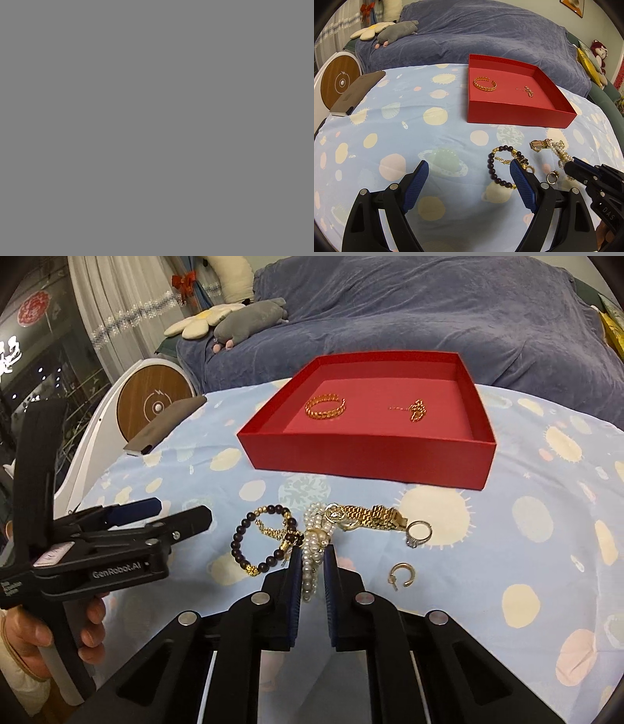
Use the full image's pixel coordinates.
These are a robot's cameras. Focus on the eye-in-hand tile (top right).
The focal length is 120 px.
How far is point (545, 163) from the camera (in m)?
0.169
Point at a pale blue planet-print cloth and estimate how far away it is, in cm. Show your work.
Pixel: (434, 124)
Edges: (422, 116), (448, 116)
Size in the image = 448 - 422 = 26 px
True size ≈ 4.7 cm
Depth = focal length * true size / size in the image = 120 * 4.7 / 26 = 21.7 cm
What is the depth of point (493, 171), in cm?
15.8
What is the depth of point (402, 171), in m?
0.143
